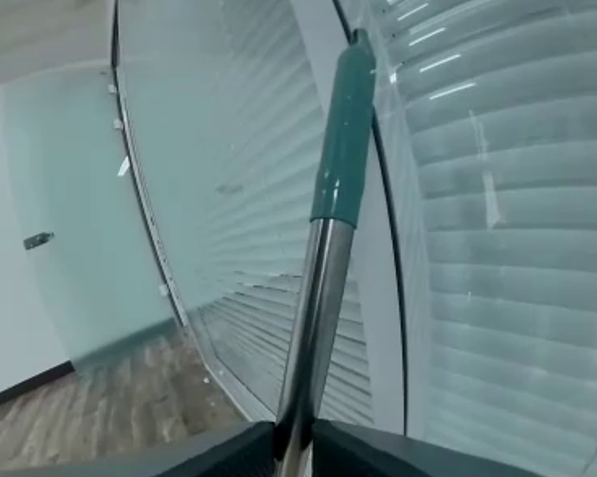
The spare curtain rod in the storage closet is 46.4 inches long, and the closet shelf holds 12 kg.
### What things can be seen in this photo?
Metal pole with a teal end, glass panels, blinds, door, wood-look floor, gripper

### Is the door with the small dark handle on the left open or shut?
It looks shut

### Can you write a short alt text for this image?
A gripper holds a metal pole with a teal end in front of glass panels and white blinds.

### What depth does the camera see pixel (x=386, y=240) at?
Roughly 16.2 cm.

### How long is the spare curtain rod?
The spare curtain rod is 46.4 inches long.

